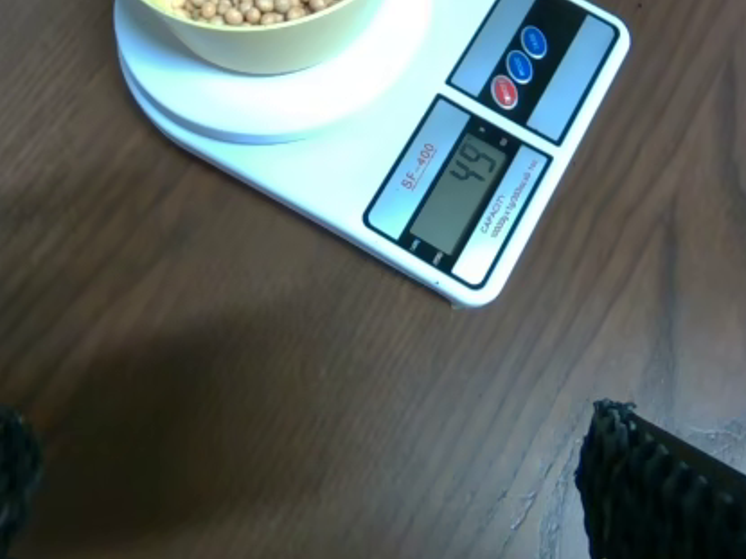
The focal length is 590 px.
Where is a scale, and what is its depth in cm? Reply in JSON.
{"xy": [410, 141], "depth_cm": 24.7}
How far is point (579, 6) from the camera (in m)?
0.263
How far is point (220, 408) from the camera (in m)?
0.237
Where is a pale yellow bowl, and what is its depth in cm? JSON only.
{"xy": [286, 47], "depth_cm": 21.4}
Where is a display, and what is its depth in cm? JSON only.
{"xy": [475, 166], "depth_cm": 24.3}
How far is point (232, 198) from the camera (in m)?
0.267
